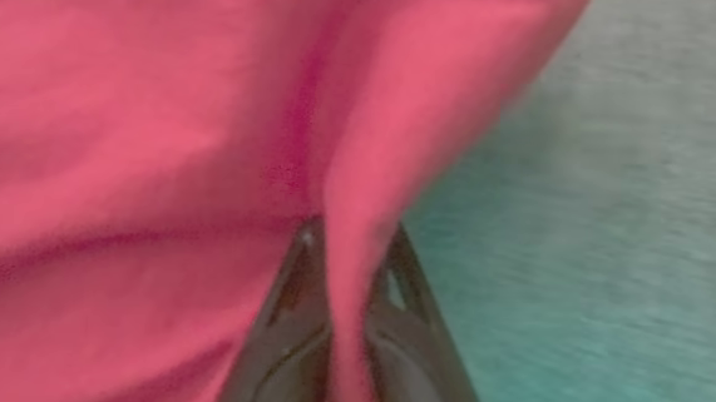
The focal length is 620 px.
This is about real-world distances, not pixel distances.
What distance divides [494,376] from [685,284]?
0.127 ft

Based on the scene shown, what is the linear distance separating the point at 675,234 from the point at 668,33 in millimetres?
48

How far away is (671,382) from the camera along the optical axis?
0.353 ft

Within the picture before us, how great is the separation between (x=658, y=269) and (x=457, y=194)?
4.0cm

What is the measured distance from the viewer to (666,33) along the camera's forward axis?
136 millimetres

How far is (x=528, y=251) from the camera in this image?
120 millimetres

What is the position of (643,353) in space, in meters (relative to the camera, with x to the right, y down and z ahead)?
(0.050, 0.027, 0.110)

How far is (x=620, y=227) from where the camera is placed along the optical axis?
4.69 inches

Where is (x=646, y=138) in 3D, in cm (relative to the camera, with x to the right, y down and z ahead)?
(5.8, -1.3, 12.6)

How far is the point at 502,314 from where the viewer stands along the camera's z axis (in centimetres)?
11.6

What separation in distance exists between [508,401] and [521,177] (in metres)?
0.044

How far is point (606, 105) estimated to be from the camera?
13.0 cm

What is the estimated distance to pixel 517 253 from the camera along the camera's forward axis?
12.0 centimetres

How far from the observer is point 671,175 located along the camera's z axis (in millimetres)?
122

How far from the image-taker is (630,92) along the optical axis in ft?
0.429

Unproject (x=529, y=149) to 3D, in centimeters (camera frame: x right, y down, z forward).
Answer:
(3.5, -1.1, 12.8)
